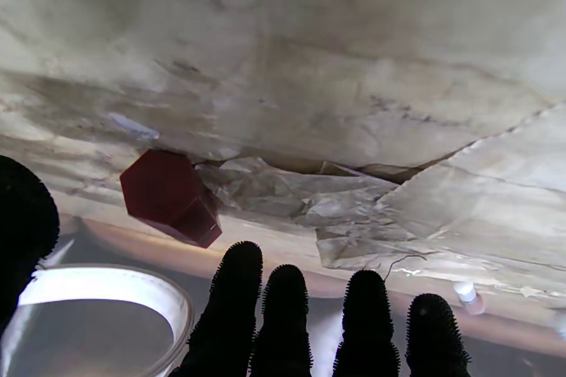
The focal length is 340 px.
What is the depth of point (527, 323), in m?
0.424
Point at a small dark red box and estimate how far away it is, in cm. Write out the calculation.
Location: (170, 198)
Edges: (158, 229), (191, 163)
Size in pixels = √((191 - 158)² + (229 - 163)²) = 74 px
Actual size ≈ 2.1 cm
Distance = focal length · actual size / size in pixels = 340 · 2.1 / 74 = 9.6 cm
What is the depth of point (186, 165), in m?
0.100
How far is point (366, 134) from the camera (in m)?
0.064
